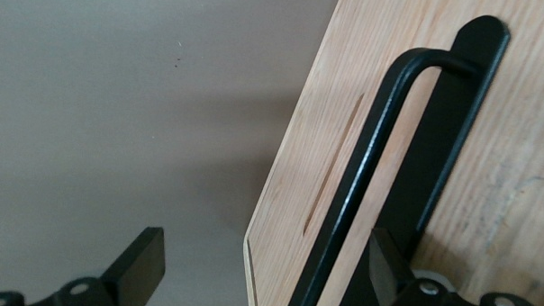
Measured from the fingertips in the gripper frame, the top drawer seen at (531, 64) lies 9.7 centimeters right, 7.3 centimeters up and 3.0 centimeters back.
